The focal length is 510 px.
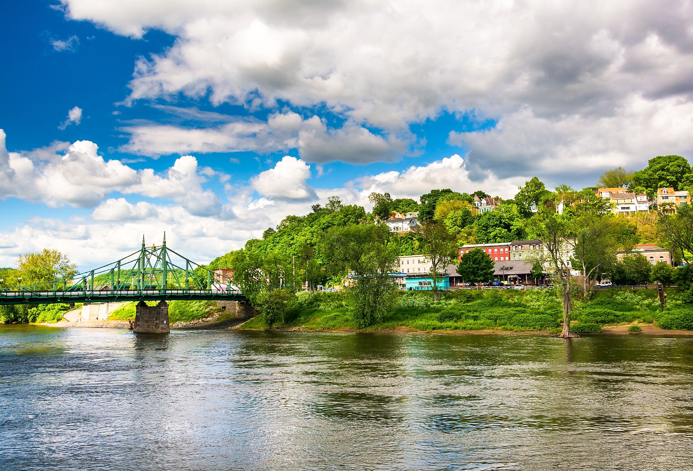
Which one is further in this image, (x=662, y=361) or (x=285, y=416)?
(x=662, y=361)

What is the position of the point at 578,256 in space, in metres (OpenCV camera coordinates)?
(35.85, 3.28, 78.19)

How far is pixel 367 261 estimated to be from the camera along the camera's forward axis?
224ft

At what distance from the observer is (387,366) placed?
39125 mm

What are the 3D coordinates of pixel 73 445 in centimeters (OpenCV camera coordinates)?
(-1141, 877, 2112)

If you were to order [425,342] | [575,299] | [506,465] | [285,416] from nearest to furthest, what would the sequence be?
1. [506,465]
2. [285,416]
3. [425,342]
4. [575,299]

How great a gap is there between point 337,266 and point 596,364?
149 ft

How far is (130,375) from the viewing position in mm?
38562

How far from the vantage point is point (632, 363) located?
37906 mm

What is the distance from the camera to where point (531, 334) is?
6016 centimetres

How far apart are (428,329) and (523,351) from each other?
68.5 feet

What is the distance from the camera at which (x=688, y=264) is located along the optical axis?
6569cm

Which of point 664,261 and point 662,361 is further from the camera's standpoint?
point 664,261

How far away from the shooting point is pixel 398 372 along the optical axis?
1428 inches

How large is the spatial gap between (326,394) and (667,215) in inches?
2347

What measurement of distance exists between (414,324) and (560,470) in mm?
49983

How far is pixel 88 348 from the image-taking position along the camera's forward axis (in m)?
58.2

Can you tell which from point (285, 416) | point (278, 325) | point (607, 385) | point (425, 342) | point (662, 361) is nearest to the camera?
point (285, 416)

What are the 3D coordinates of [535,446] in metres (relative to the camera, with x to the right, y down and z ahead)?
(7.44, 8.31, 19.92)

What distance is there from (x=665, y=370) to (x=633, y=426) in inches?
614

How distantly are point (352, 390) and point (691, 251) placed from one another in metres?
56.2

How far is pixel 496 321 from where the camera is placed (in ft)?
214
